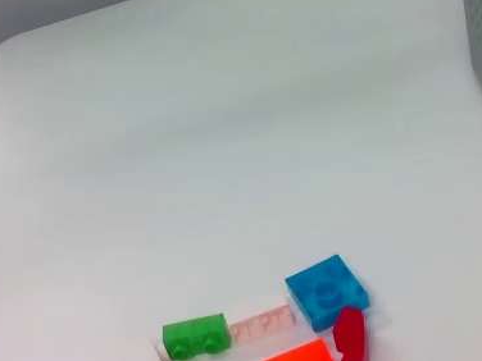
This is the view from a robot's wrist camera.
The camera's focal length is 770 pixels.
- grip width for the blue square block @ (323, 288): 32 mm
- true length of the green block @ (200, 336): 32 mm
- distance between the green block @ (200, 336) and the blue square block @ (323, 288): 66 mm
